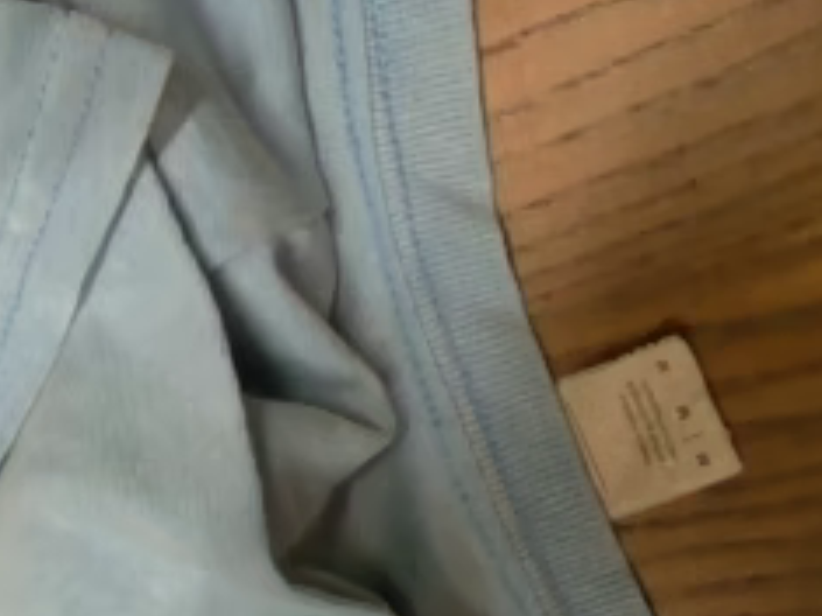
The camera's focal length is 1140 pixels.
More than 6 centimetres wide: is that true of the small white tag?
No
Say the depth of the small white tag.
19.7 centimetres
